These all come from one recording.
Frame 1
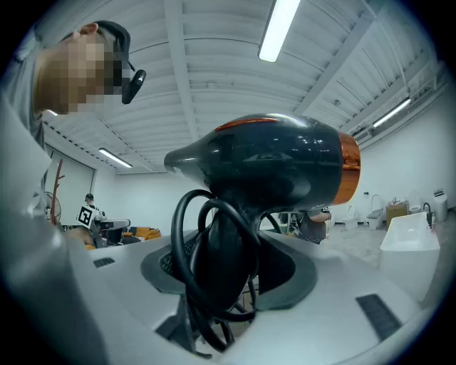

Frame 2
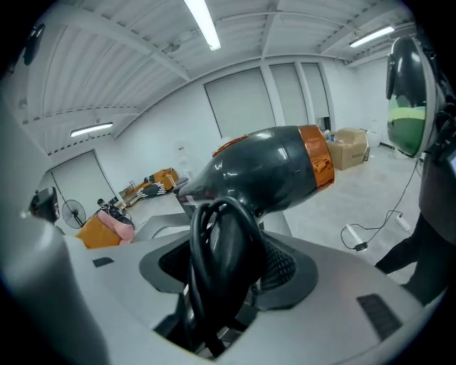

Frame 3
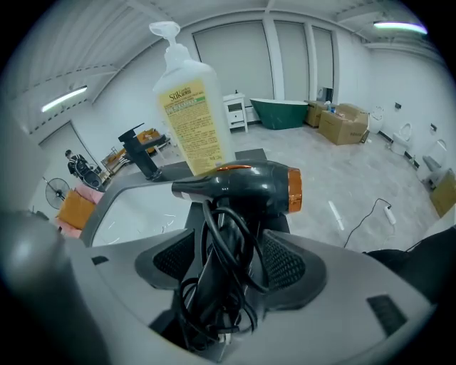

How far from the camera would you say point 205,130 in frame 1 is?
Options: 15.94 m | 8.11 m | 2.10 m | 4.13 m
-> 2.10 m
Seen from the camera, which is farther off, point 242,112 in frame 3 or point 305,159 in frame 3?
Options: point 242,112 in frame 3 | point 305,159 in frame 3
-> point 242,112 in frame 3
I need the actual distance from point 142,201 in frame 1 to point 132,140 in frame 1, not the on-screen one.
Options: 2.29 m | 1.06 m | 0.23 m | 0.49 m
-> 2.29 m
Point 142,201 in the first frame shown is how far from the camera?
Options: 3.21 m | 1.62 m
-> 3.21 m
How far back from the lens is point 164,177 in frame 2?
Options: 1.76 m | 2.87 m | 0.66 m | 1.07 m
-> 2.87 m
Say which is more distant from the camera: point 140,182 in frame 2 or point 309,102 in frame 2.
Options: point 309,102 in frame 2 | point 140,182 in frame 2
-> point 140,182 in frame 2
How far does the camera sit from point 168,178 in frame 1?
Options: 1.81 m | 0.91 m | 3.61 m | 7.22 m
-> 3.61 m
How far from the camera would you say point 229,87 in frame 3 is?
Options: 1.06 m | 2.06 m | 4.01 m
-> 2.06 m
